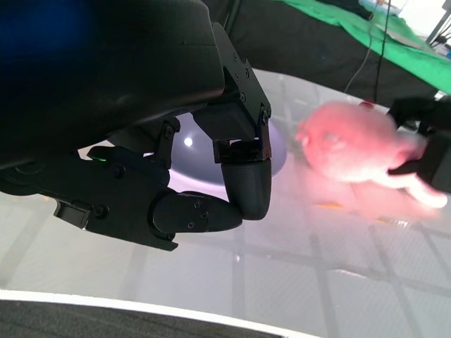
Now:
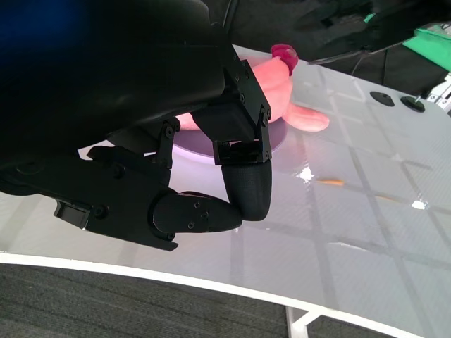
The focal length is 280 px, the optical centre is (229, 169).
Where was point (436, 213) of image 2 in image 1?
[432, 236]
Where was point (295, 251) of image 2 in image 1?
[296, 279]
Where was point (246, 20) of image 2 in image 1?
[243, 35]
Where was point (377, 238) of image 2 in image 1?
[375, 264]
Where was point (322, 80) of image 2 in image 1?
[317, 97]
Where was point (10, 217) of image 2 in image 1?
[8, 250]
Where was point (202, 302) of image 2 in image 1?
hidden
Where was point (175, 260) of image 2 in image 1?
[178, 293]
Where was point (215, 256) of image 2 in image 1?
[218, 287]
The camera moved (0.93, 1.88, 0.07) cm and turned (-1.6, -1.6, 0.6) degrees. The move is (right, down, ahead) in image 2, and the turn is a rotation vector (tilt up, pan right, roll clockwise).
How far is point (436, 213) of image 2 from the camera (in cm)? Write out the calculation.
In image 1: (432, 236)
Lens distortion: small
Corrected for the turn = (432, 236) rotated by (1.6, 1.6, -0.6) degrees = (444, 227)
Parallax in y = 227 - 213 = 14 px
Pixels from centre = 227 - 169 = 58 px
Depth = (focal length * move down - pixels from centre * move ahead) / parallax = (280 * 1.88 - 58 * 0.07) / 14 = (526.4 - 4.06) / 14 = 522.34 / 14 = 37.3 cm
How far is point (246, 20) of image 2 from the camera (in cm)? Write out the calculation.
In image 1: (243, 35)
Lens distortion: small
Corrected for the turn = (243, 35) rotated by (1.6, 1.6, -0.6) degrees = (250, 25)
Parallax in y = 25 - 20 = 5 px, too small to triangulate
Depth by eye ~ 98.6 cm
